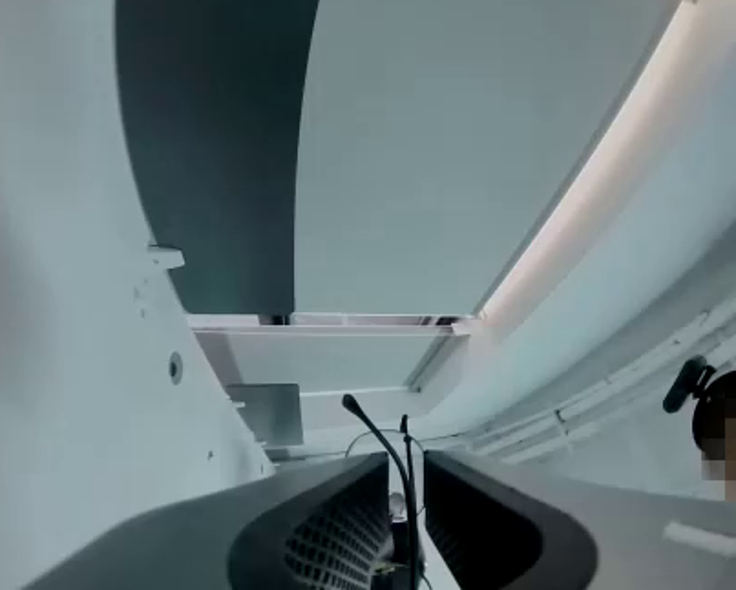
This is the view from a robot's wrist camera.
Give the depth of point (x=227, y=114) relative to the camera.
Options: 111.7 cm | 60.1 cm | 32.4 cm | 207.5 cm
32.4 cm
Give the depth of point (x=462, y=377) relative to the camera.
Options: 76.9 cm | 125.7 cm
125.7 cm
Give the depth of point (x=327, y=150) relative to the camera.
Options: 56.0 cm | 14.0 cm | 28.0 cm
56.0 cm
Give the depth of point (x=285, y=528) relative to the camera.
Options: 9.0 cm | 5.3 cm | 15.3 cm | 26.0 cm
5.3 cm
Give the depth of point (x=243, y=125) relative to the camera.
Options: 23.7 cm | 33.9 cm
33.9 cm
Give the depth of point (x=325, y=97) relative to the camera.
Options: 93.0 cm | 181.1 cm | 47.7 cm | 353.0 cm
47.7 cm
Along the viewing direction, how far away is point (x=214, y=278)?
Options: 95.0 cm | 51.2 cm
51.2 cm
